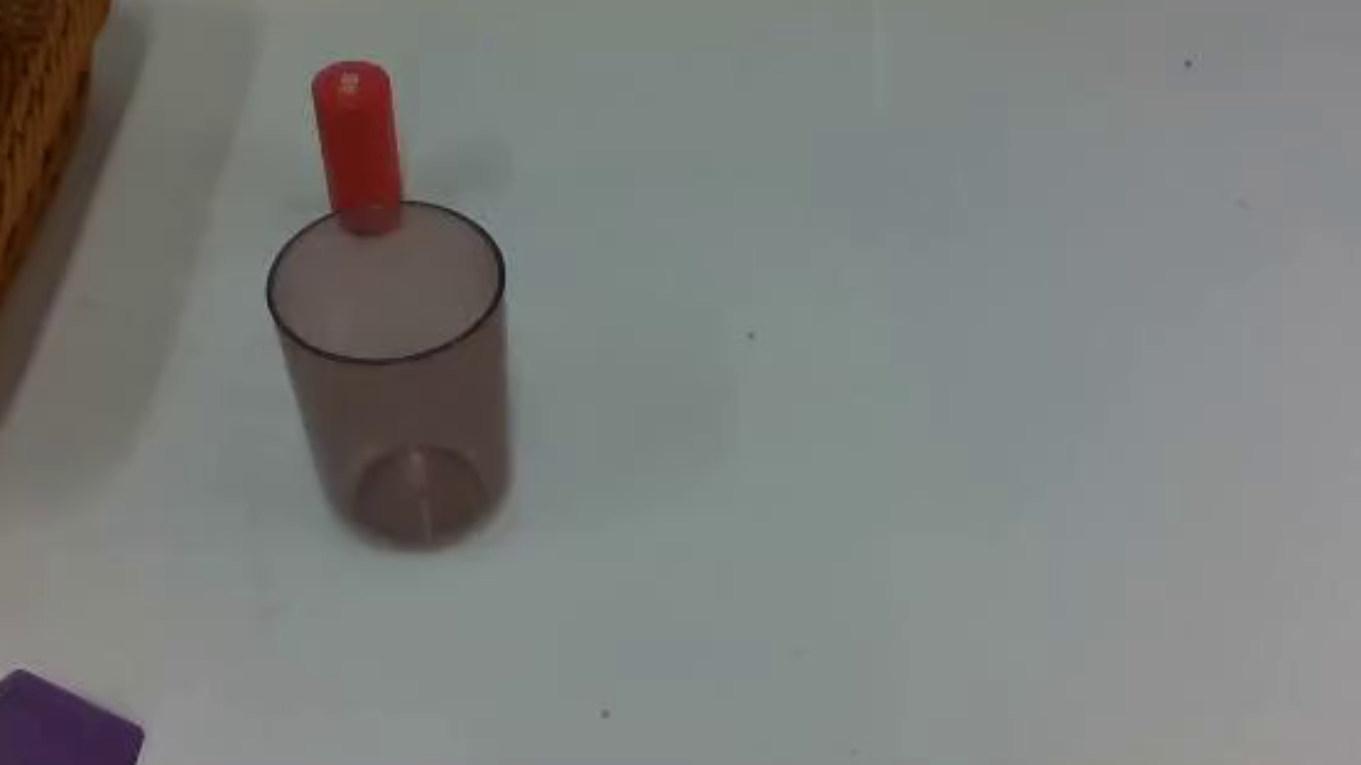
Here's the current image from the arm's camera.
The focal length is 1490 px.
Input: Do you have the cup in sight? Answer yes or no.
Output: yes
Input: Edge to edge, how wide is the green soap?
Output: no green soap in this image
Input: At which pixel can you see the red cylinder, and how far away, in millimeters?
Output: (359, 145), 558 millimetres
